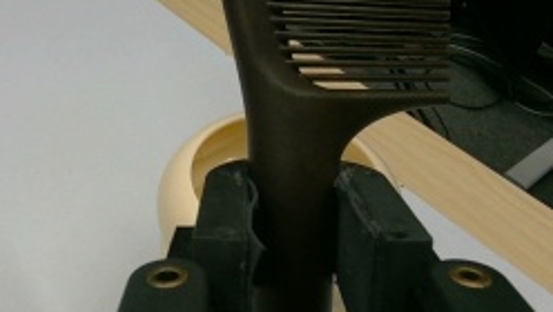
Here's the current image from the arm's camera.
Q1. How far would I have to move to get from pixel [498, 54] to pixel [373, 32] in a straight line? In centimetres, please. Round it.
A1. Approx. 179 cm.

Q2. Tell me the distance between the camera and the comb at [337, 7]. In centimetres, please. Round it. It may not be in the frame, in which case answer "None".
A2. Approx. 9 cm.

